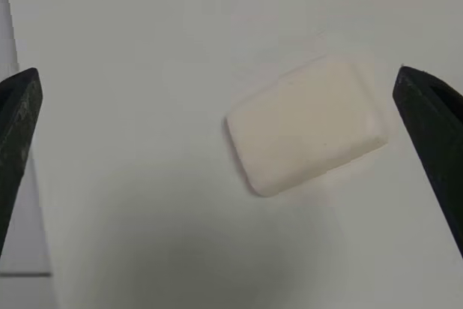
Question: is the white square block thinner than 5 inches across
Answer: Yes.

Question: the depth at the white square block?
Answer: Approximately 11.0 inches.

